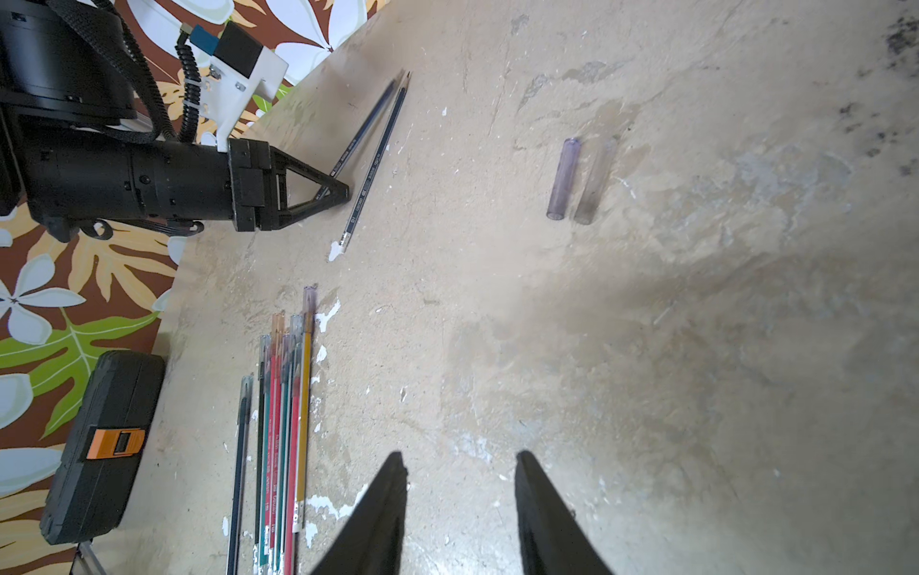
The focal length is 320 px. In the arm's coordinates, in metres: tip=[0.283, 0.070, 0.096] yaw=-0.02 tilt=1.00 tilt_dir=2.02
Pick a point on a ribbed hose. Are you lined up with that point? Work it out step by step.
Ribbed hose: at (183, 51)
Going straight down, the gripper lands at: (559, 454)
Error right in the image ≈ -0.201 m
Error up in the image ≈ 0.250 m
Image right, in the arm's axes = (cos(yaw), sin(yaw)) = (cos(-0.02), sin(-0.02)) = (1.000, -0.020)
Image up, in the arm's axes = (-sin(yaw), cos(yaw)) = (0.020, 1.000)
Move = error right · image right + error up · image up = -0.201 · (1.000, -0.020) + 0.250 · (0.020, 1.000) = (-0.196, 0.254) m
Goal = tip + move = (0.283, 0.070) + (-0.196, 0.254) = (0.087, 0.324) m
Distance to move = √((-0.196)² + 0.254²) = 0.321 m
Lined up (within 0.02 m)? 0.321 ≥ 0.02, so no
